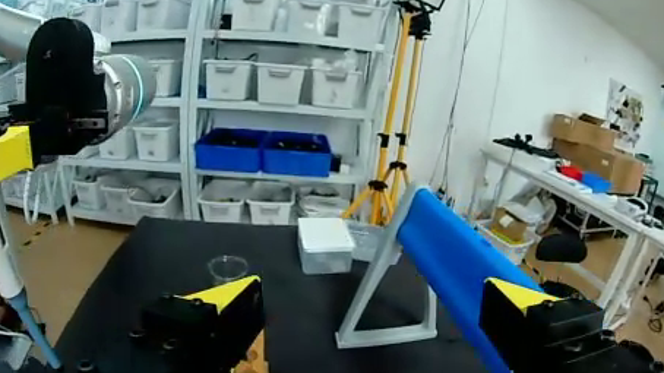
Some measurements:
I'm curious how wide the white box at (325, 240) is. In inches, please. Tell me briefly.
Somewhere near 4.3 inches.
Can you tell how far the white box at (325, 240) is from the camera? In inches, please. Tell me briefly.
Approximately 24.0 inches.
